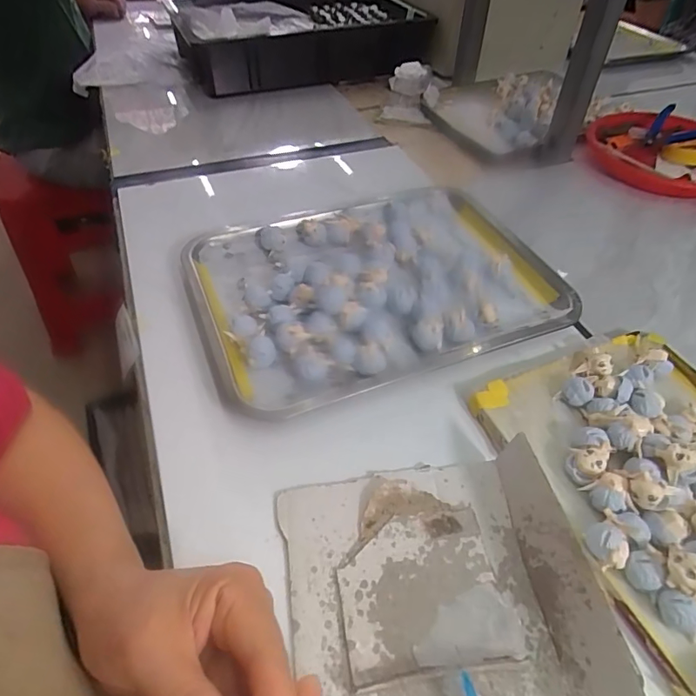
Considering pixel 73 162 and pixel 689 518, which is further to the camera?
pixel 73 162

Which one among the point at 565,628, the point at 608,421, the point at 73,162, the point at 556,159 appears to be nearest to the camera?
the point at 565,628

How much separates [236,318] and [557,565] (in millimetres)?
316

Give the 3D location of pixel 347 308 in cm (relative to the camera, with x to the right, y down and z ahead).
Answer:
(0.0, -3.7, 45.2)

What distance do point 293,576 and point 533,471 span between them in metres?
0.17

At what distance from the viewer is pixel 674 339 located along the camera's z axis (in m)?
0.47

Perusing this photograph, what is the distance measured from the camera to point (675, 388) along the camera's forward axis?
43.7 cm

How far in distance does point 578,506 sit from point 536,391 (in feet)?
0.34

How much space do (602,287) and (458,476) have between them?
302mm

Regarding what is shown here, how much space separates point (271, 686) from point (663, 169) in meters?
0.81

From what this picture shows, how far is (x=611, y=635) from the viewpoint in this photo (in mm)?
258

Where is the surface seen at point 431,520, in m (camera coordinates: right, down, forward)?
(0.058, 0.120, 0.340)

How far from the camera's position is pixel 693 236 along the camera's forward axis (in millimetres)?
600

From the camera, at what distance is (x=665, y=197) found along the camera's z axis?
66.4cm

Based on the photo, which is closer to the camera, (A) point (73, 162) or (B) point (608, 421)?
(B) point (608, 421)

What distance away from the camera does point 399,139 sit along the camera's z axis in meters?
0.83

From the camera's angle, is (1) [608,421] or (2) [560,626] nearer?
(2) [560,626]

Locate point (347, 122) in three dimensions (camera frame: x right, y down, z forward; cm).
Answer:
(-0.1, -39.9, 86.2)

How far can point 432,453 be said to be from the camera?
1.249ft

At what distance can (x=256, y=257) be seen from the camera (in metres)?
0.54

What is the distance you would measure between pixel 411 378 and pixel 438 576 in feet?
0.53

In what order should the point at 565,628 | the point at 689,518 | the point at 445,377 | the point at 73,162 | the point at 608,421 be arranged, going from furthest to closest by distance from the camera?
the point at 73,162, the point at 445,377, the point at 608,421, the point at 689,518, the point at 565,628

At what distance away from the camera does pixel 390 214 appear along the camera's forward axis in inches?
22.56
